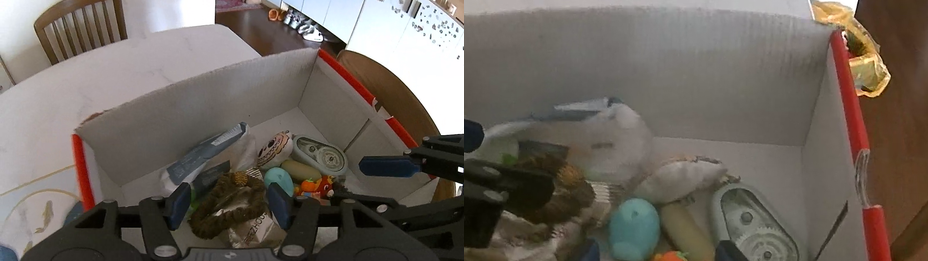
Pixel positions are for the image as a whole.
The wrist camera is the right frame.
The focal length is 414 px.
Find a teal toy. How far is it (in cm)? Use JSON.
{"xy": [635, 227], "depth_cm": 23.6}
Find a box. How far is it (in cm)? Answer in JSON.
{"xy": [640, 63], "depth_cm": 26.1}
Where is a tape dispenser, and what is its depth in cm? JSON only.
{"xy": [759, 227], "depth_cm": 24.2}
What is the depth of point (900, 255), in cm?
51.9
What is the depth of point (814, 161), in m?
0.249
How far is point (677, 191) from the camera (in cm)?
24.2
